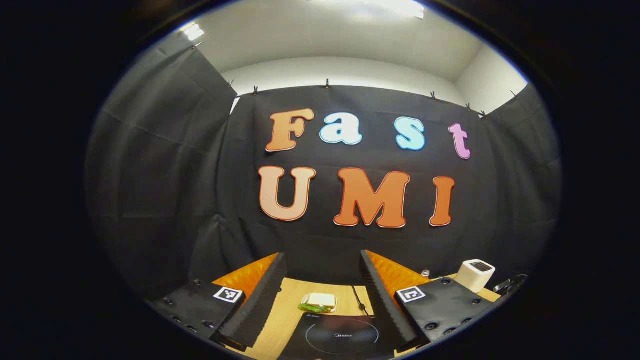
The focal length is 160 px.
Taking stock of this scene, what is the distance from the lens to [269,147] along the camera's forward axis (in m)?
0.84

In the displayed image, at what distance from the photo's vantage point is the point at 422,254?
631mm

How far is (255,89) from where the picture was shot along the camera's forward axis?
1.01 metres

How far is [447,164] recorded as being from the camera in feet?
2.20

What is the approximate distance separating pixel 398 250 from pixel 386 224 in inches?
7.15

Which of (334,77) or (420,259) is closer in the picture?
(420,259)

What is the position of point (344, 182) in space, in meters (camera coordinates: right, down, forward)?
(0.117, 0.008, 0.749)

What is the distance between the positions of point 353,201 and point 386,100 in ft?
2.29

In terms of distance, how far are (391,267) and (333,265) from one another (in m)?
0.74

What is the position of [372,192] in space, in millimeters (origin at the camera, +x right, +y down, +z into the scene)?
(249, 62, 726)

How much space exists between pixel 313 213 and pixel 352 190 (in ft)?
0.73

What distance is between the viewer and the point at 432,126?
71.4cm

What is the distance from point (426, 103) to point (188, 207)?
1.51 metres

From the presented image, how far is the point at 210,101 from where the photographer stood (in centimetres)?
71.0

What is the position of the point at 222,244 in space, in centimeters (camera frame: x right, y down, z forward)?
(-54.5, 40.2, 70.5)

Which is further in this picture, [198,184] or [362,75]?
[362,75]

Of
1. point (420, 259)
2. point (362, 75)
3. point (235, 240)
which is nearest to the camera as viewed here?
point (420, 259)

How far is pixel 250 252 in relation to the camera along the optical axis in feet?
2.58

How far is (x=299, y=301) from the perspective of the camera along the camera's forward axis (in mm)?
476

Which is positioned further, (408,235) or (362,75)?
(362,75)

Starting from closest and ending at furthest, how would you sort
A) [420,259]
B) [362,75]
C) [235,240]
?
[420,259] → [235,240] → [362,75]

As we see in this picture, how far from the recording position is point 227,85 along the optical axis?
0.84m

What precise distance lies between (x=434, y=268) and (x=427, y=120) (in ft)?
3.21
